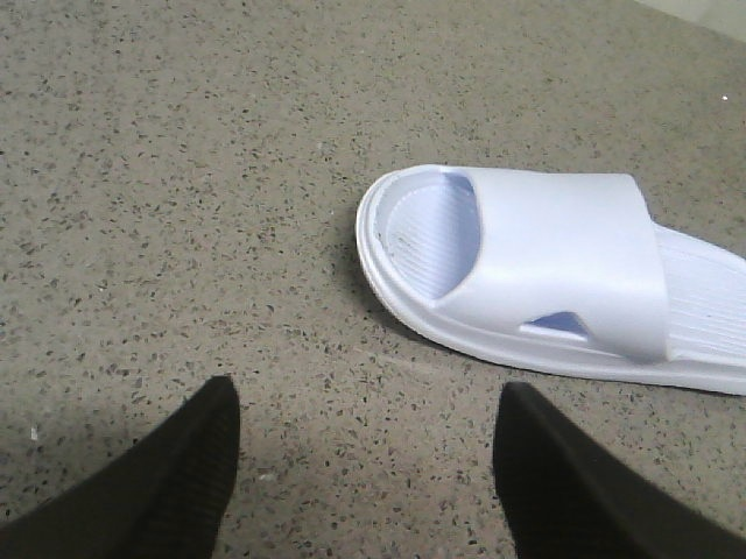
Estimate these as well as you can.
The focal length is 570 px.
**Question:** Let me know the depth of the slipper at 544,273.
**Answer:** Around 23 cm.

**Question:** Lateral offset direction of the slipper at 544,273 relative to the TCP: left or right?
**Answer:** Going by the photo, right.

